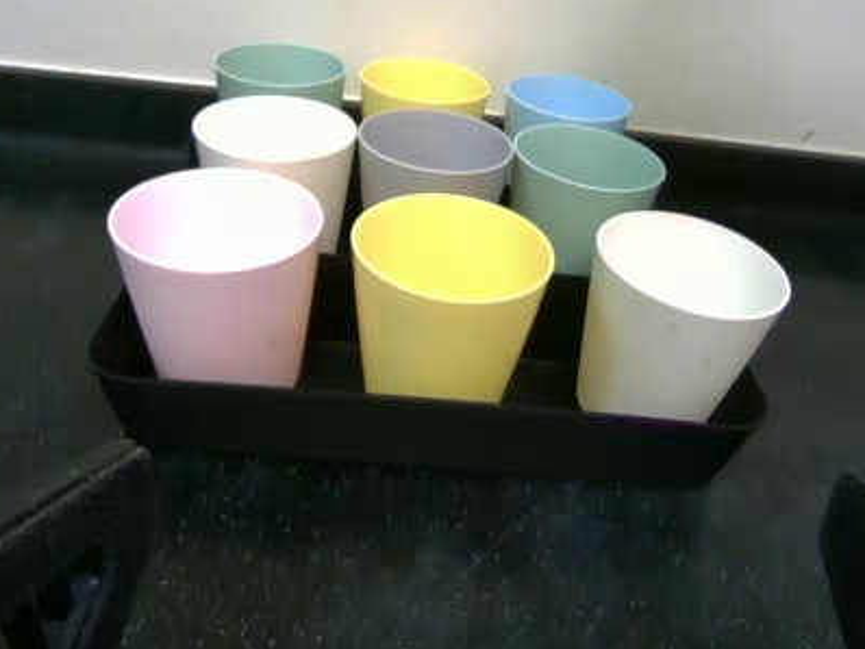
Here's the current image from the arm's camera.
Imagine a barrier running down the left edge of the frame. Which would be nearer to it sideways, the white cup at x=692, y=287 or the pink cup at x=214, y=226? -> the pink cup
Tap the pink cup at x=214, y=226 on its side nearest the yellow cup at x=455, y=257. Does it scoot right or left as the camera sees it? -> left
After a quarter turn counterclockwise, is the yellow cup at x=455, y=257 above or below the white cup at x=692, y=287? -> below
